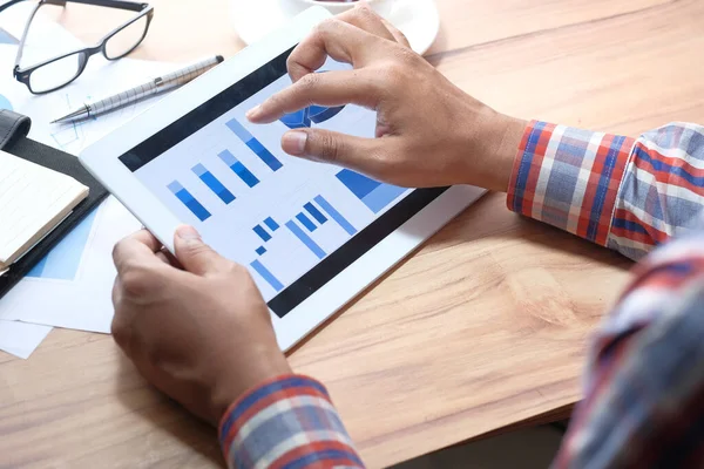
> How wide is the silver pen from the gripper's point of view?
10 mm
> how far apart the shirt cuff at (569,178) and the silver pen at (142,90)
315 mm
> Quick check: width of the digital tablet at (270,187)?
201 mm
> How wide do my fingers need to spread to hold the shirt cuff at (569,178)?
72 mm
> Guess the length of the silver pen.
133 mm
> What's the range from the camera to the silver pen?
885 mm
